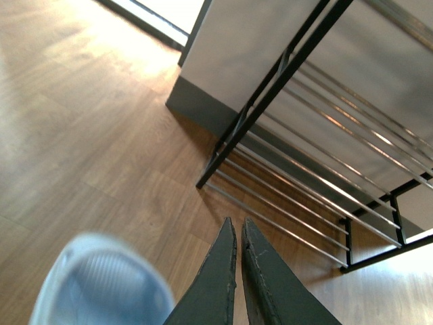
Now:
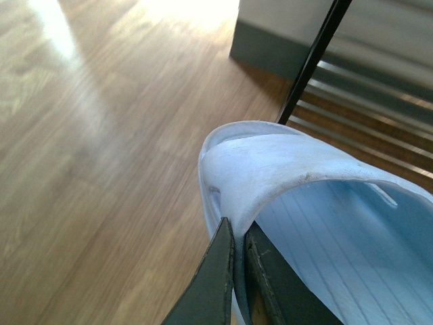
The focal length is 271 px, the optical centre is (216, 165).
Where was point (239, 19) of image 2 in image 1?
[180, 77]
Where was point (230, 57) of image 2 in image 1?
[166, 105]
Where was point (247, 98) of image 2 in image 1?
[178, 146]
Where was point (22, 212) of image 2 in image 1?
out of view
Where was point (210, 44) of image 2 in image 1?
[148, 89]
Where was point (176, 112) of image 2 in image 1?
[108, 148]
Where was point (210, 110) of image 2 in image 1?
[142, 152]
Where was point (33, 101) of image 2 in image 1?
out of view
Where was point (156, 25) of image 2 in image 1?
[97, 58]
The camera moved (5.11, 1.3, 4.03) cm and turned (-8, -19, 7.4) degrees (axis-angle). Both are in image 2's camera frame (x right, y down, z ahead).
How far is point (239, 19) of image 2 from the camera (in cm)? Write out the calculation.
Same point in image 1: (180, 77)
Lens distortion: small
With the camera's turn undone = (180, 77) rotated by (8, 19, -7.4) degrees = (257, 32)
Shift in x = 257 - 239 = 18 px
Pixels from centre = 257 - 216 = 41 px
Depth = (focal length × move right - pixels from centre × move ahead) / shift = (271 × 5.11 - 41 × 4.03) / 18 = (1384.81 - 165.23) / 18 = 1219.58 / 18 = 67.8 cm
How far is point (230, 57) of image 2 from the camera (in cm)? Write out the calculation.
Same point in image 1: (166, 105)
Lens distortion: small
With the camera's turn undone = (166, 105) rotated by (8, 19, -7.4) degrees = (246, 66)
Shift in x = 246 - 230 = 16 px
Pixels from centre = 246 - 216 = 30 px
Depth = (focal length × move right - pixels from centre × move ahead) / shift = (271 × 5.11 - 30 × 4.03) / 16 = (1384.81 - 120.9) / 16 = 1263.91 / 16 = 79.0 cm
